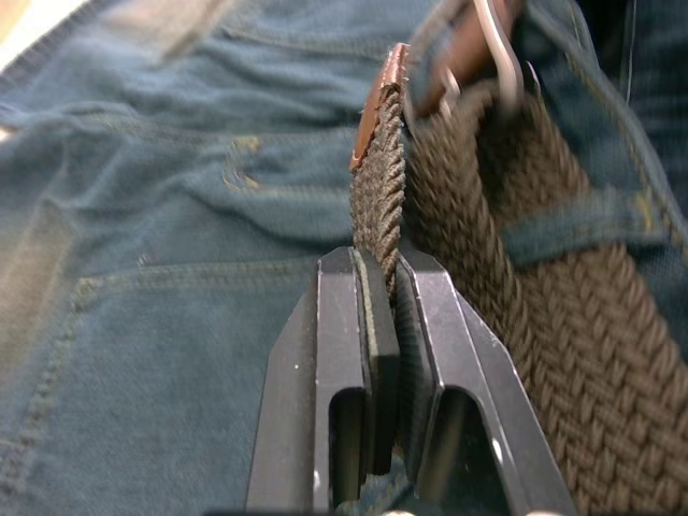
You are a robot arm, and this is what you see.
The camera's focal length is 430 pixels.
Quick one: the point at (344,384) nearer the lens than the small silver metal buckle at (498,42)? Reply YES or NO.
YES.
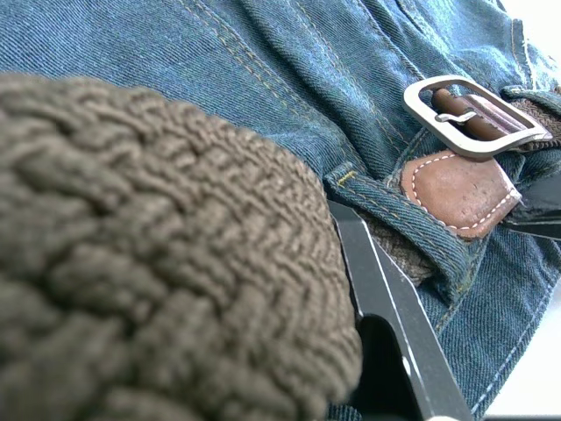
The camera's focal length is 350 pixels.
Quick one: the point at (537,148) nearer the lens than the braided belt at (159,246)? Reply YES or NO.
NO.
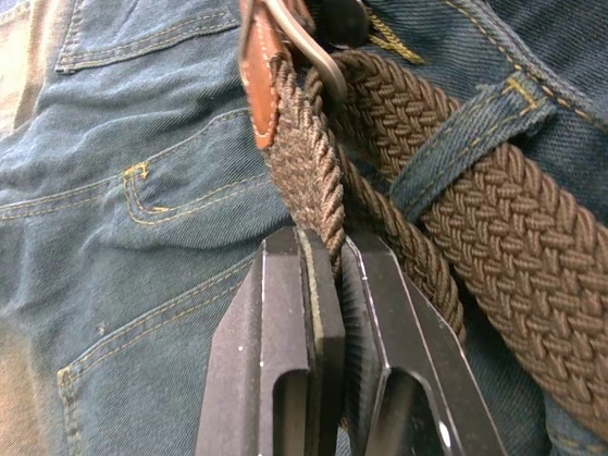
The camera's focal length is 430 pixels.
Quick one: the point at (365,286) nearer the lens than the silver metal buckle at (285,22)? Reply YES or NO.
YES.
